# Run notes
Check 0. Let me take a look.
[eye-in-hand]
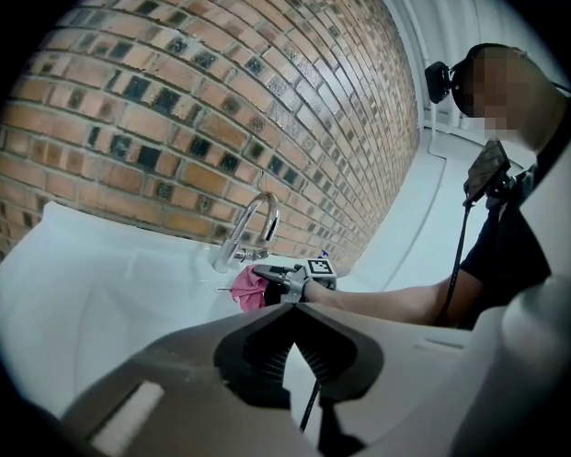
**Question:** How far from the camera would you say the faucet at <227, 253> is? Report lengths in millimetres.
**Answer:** 355

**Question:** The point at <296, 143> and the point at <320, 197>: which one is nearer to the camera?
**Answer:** point at <296, 143>

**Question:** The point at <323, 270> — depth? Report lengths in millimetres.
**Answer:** 295

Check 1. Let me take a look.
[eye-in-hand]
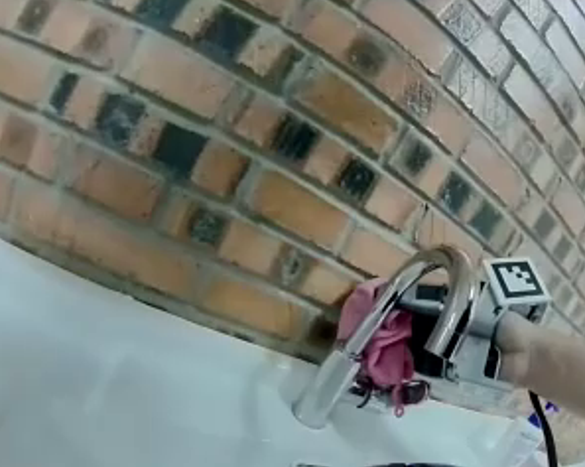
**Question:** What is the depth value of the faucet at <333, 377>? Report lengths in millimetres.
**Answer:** 304

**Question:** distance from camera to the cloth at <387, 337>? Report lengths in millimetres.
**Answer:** 301

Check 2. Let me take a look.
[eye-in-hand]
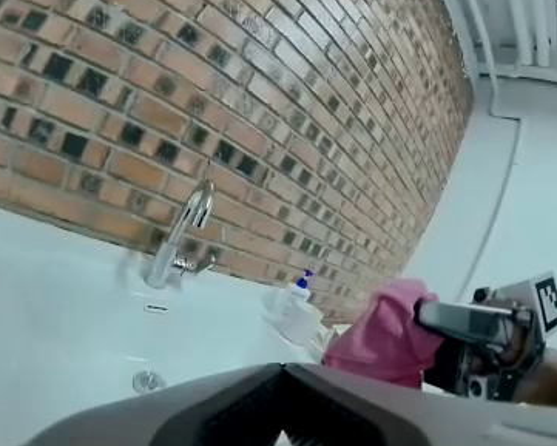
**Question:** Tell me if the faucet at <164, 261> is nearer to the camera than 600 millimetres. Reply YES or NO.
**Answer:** YES

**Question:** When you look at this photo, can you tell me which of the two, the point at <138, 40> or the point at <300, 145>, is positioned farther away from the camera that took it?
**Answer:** point at <300, 145>

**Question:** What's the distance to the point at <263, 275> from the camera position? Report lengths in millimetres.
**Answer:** 726

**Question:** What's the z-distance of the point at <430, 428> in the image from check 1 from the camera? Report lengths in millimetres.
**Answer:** 377

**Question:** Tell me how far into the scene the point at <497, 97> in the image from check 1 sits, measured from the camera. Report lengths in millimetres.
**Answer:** 329

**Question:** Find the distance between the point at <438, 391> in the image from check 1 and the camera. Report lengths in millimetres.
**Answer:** 414

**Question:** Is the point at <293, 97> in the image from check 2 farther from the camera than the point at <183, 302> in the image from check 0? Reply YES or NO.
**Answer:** YES

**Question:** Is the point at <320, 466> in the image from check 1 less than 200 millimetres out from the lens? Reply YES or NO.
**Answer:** NO

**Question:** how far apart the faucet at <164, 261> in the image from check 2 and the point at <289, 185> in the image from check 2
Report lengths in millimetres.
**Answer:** 396

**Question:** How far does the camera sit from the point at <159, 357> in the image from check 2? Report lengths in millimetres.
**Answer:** 349

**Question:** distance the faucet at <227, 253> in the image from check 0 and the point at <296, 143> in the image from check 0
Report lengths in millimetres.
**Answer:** 381

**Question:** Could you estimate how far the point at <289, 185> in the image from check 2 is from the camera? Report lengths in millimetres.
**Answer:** 673

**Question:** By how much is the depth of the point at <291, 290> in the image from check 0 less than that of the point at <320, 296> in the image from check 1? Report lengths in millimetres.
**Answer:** 95

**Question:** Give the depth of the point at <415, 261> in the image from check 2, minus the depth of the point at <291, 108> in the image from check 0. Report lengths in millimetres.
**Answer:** 984

